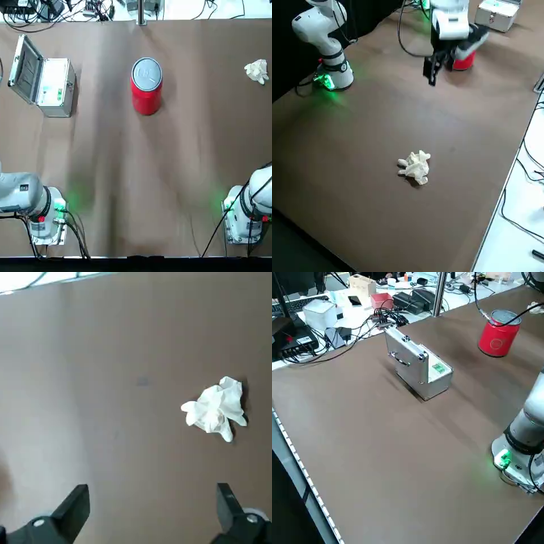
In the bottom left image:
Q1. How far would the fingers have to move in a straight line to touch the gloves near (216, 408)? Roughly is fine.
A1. 378 millimetres

